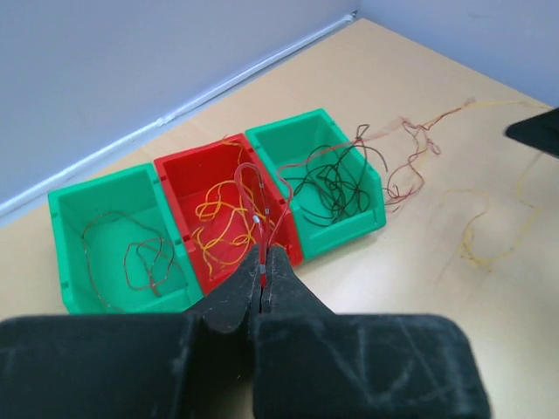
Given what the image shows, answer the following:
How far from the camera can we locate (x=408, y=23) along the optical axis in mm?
745

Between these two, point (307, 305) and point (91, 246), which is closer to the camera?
point (307, 305)

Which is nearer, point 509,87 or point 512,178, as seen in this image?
point 512,178

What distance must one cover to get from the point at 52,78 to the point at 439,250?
1.772 ft

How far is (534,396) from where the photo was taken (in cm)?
35.6

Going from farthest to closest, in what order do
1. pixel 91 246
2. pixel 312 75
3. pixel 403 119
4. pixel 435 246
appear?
pixel 312 75 > pixel 403 119 > pixel 435 246 > pixel 91 246

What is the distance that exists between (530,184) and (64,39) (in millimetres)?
672

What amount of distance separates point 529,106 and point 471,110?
0.386ft

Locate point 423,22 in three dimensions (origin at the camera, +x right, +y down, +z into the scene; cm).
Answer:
(30.1, -41.0, 72.2)

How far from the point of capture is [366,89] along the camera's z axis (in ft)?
2.089

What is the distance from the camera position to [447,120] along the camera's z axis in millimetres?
595

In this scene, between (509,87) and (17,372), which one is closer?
(17,372)

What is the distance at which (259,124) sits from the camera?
57.3cm

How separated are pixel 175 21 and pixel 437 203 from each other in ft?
1.518

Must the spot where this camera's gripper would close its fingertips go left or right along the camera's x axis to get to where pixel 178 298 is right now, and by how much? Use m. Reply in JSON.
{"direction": "left", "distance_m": 0.103}

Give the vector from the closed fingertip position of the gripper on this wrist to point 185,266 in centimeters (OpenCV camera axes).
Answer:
(-9.4, 3.8, 20.3)

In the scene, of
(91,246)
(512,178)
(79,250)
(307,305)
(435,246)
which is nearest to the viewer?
(307,305)

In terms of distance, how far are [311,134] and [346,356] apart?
19.33 inches

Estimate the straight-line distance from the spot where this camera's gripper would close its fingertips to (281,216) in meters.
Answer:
0.232

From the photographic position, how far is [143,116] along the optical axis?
55.6 centimetres

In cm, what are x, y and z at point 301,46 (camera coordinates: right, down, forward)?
(4.2, -35.4, 71.7)

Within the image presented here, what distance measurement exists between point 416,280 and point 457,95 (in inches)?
15.91

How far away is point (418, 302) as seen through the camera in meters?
0.409

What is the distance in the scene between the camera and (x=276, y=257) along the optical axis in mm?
124

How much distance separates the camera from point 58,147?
48.1 cm

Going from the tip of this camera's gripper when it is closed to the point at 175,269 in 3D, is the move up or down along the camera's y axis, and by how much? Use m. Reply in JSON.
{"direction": "down", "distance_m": 0.051}

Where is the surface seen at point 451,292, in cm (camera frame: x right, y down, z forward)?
(20.8, 9.7, 41.8)
